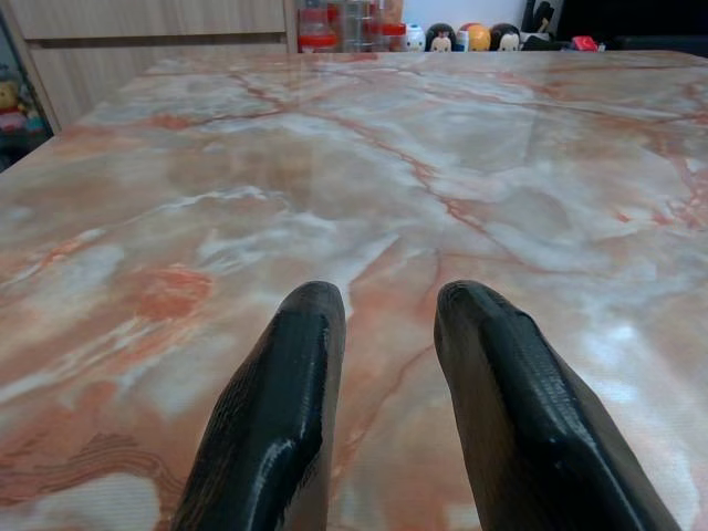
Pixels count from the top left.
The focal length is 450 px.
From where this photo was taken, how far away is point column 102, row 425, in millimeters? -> That's 160 millimeters.
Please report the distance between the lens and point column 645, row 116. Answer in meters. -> I'd estimate 0.468 meters.
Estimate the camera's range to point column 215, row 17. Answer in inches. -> Depth: 38.1 inches.
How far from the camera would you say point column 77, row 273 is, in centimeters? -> I'd say 23.6 centimeters.
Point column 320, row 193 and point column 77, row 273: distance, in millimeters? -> My estimate is 156 millimeters.
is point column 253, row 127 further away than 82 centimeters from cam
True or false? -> False.
